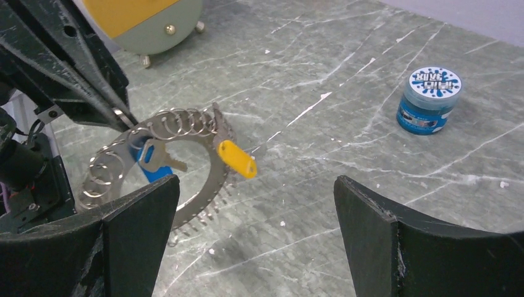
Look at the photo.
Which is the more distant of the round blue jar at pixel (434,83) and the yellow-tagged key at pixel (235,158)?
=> the round blue jar
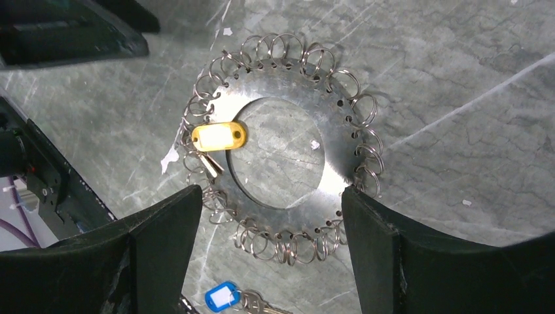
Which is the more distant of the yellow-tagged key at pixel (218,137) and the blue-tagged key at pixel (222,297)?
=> the blue-tagged key
